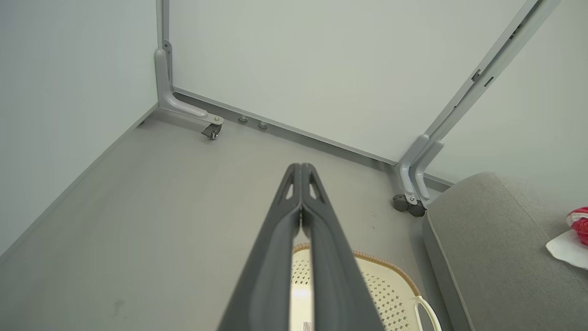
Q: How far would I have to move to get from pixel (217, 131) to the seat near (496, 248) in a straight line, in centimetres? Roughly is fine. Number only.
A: 82
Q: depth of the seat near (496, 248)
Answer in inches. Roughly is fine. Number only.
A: 18
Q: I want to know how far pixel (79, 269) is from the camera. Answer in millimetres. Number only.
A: 424
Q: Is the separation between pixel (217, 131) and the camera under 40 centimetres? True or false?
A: false
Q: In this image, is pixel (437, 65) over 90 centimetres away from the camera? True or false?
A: false
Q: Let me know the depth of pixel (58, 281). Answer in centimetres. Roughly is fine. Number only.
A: 40
